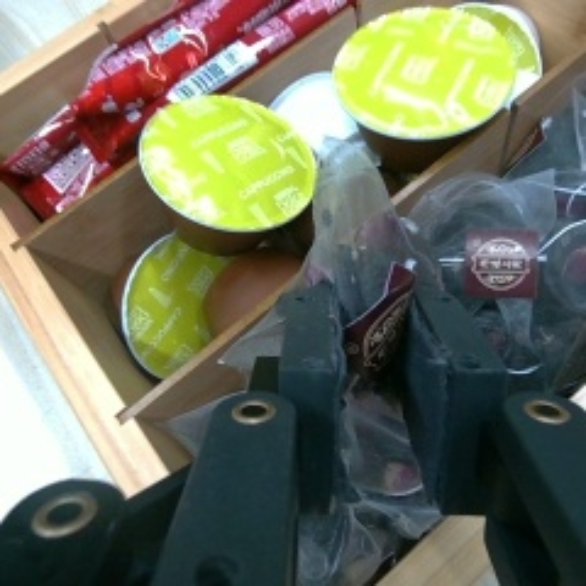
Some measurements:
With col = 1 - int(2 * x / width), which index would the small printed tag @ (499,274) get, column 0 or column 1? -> Column 0.
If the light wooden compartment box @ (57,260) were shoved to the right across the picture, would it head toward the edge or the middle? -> The middle.
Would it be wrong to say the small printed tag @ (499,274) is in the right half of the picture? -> No.
